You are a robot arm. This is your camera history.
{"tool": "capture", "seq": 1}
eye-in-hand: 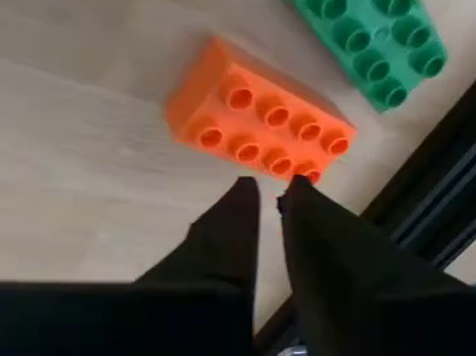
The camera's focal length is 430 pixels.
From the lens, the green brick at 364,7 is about 0.129 m away.
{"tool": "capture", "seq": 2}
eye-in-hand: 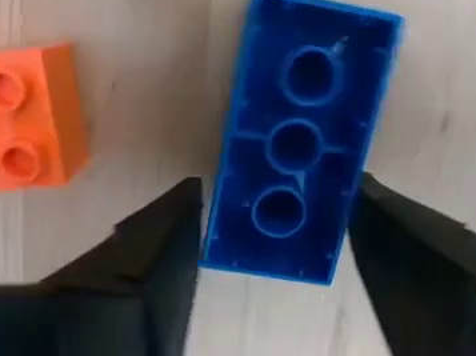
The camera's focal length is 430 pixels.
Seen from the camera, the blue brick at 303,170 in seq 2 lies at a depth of 0.089 m.
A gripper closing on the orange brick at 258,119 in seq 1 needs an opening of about 0.032 m.
